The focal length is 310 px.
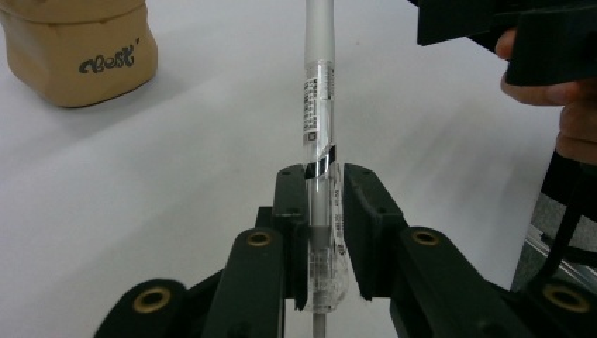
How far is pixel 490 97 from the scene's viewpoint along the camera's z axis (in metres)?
0.336

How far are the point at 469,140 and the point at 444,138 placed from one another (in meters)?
0.029

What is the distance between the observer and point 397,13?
39.1cm

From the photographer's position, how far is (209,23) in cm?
28.6

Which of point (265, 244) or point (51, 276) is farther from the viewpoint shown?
point (51, 276)

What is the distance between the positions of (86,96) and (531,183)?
35.9cm

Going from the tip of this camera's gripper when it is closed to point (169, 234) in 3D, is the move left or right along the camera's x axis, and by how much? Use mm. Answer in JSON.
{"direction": "left", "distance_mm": 82}

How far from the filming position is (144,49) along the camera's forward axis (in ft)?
0.666

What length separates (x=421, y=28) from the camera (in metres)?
0.162

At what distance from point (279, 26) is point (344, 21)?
0.083 metres

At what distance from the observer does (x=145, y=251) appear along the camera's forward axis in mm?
163

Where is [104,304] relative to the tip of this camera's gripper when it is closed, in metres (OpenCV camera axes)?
(-0.103, 0.058, 0.032)

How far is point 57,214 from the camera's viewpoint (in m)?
0.163

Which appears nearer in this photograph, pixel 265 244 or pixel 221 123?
pixel 265 244

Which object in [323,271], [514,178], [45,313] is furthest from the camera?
[514,178]

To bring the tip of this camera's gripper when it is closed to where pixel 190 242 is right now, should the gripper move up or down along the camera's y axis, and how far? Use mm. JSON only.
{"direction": "down", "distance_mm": 34}

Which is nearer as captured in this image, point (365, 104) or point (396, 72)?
point (365, 104)

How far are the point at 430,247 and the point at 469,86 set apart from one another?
13.21 inches

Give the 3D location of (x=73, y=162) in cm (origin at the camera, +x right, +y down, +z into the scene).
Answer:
(-13.4, -0.4, 18.0)

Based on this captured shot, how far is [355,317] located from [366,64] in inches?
9.47

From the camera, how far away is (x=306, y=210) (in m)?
0.079

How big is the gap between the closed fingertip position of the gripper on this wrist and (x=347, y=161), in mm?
123

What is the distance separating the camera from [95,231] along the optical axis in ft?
0.533

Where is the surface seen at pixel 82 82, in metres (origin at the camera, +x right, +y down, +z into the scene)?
(-0.131, -0.053, 0.184)

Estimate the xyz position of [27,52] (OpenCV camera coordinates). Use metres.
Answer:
(-0.151, -0.065, 0.169)

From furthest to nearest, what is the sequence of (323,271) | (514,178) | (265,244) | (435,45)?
(435,45), (514,178), (323,271), (265,244)

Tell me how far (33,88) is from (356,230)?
218mm
